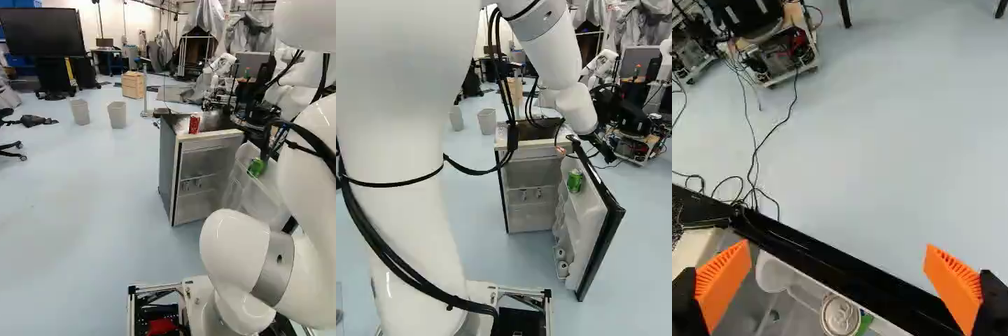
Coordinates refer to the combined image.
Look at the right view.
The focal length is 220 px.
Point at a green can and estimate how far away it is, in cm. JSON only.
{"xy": [841, 317], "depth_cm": 27.0}
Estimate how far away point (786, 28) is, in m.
1.203
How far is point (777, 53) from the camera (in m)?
1.398
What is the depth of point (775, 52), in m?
1.382
